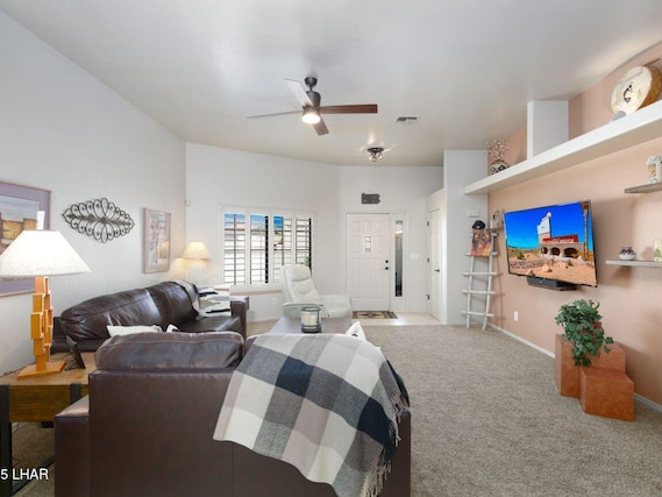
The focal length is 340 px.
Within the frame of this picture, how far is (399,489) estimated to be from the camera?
4.38 ft

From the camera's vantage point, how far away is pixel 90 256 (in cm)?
325

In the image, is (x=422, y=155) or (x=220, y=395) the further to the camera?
(x=422, y=155)

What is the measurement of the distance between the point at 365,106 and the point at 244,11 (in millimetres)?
1145

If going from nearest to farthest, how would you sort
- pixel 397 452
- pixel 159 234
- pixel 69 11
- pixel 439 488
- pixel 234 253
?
1. pixel 397 452
2. pixel 439 488
3. pixel 69 11
4. pixel 159 234
5. pixel 234 253

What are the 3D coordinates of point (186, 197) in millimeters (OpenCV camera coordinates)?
(-2227, -794, 5306)

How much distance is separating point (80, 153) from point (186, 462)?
115 inches

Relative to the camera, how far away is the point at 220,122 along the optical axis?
4.34 metres

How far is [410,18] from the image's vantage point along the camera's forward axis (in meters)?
2.29

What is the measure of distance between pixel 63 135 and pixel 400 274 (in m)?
5.43

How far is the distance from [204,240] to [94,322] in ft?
10.2

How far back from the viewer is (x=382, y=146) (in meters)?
5.21

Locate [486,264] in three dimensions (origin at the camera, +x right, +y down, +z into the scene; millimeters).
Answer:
(2501, 259, 5413)

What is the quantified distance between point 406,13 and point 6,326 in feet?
11.3

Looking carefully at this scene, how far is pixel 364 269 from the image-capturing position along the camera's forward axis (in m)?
6.67

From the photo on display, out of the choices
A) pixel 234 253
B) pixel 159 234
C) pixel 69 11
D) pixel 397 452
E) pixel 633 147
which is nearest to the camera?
pixel 397 452

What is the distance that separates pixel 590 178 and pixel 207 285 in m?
4.77

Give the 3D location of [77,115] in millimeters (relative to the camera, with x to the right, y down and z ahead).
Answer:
(-2224, -1165, 3026)

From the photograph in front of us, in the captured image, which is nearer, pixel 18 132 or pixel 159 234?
pixel 18 132

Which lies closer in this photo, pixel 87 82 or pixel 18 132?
pixel 18 132

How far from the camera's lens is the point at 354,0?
2.13 m

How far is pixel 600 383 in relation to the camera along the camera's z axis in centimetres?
254

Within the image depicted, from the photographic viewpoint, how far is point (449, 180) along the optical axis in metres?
5.47
